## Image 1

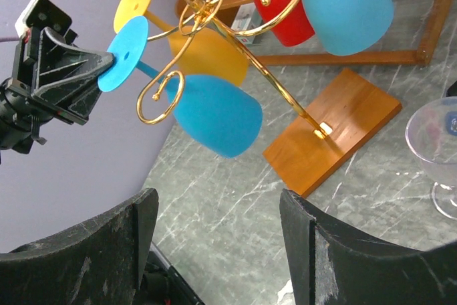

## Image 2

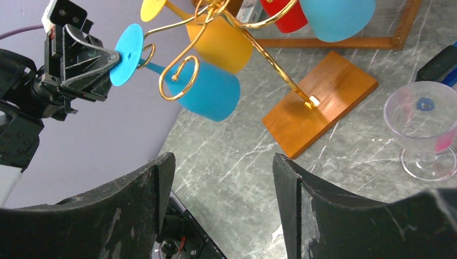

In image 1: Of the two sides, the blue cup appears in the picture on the right.
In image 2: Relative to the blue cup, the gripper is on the left.
